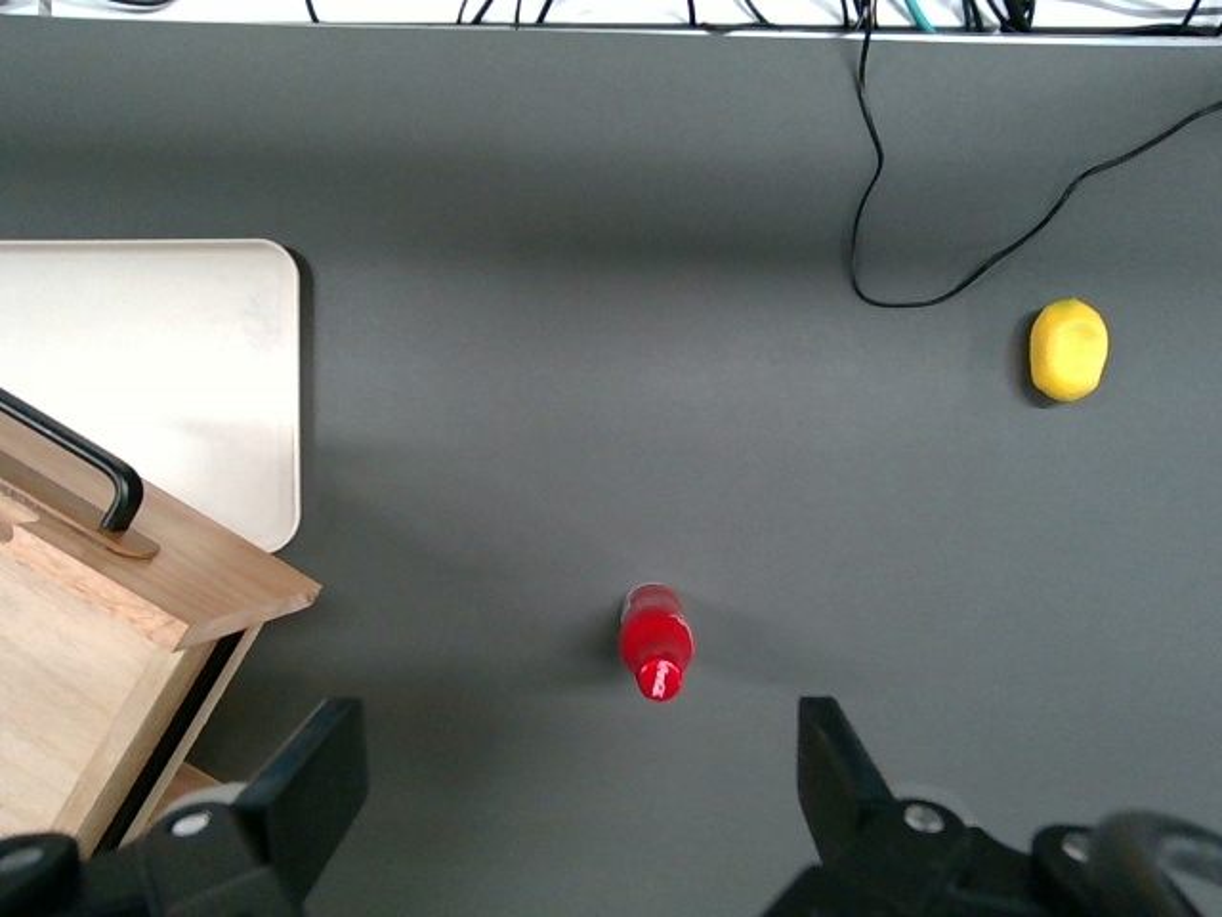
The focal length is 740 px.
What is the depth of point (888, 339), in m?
0.62
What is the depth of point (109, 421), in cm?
63.1
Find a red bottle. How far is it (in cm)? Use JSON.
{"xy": [655, 635], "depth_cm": 48.9}
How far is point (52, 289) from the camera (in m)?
0.63
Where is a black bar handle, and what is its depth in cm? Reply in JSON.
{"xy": [128, 488], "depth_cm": 36.9}
